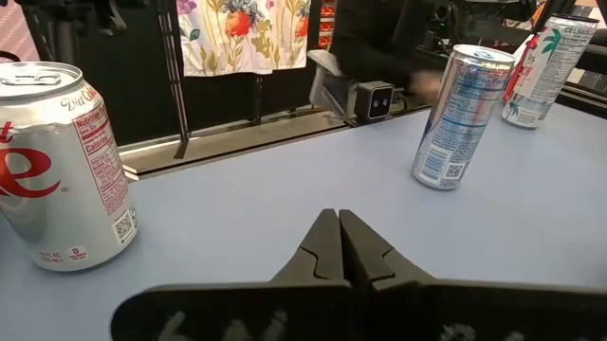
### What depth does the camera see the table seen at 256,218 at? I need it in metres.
0.260 metres.

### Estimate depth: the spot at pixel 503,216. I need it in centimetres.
29.6 centimetres.

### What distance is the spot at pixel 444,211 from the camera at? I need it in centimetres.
29.3 centimetres.

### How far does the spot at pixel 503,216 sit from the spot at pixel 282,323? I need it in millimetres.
324 millimetres.

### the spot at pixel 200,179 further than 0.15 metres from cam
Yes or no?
Yes.

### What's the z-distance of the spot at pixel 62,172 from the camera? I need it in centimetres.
16.6 centimetres.

